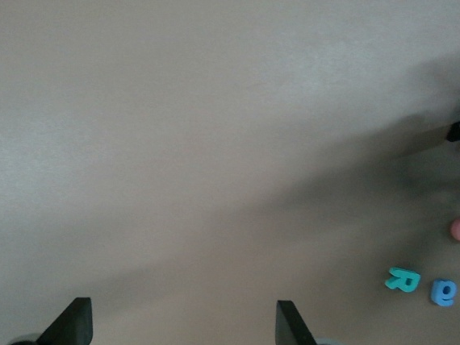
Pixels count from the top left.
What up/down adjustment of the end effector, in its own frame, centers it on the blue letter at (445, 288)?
down: 7.0 cm
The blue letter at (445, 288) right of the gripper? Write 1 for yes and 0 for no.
1
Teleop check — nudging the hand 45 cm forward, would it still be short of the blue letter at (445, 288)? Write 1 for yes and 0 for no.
0
